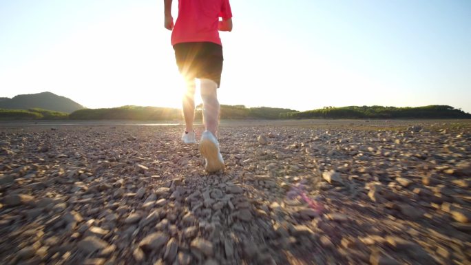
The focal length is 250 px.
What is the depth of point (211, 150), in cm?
161.4
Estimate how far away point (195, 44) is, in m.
1.93
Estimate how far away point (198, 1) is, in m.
1.90
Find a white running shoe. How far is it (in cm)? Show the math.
Position in the image: (211, 152)
Endpoints: (204, 131), (216, 171)
Size in pixels = sqrt((216 - 204)^2 + (171 - 131)^2) = 42 px
Actual size ≈ 27.6 cm
Distance = focal length * actual size / size in pixels = 250 * 27.6 / 42 = 164.3 cm
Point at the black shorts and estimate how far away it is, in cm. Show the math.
Position in the image: (200, 60)
Endpoints: (173, 49), (222, 68)
Size in pixels = sqrt((222 - 173)^2 + (68 - 49)^2) = 53 px
Actual size ≈ 41.1 cm
Distance = focal length * actual size / size in pixels = 250 * 41.1 / 53 = 193.9 cm
